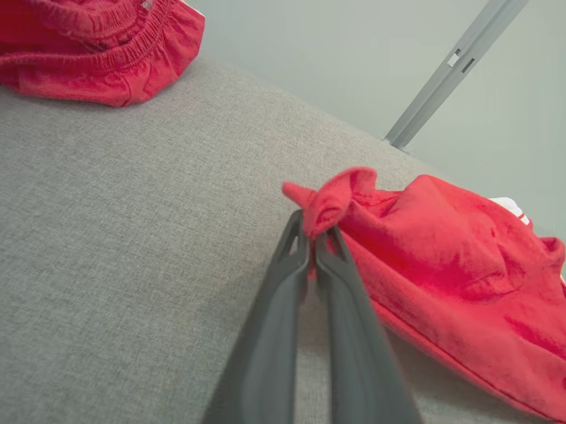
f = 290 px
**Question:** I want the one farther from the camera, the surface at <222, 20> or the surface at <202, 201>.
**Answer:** surface at <222, 20>

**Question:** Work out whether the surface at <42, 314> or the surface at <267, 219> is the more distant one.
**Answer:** surface at <267, 219>

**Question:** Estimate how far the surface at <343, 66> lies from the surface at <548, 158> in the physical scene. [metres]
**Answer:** 0.606

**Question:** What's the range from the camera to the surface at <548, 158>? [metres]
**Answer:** 0.707

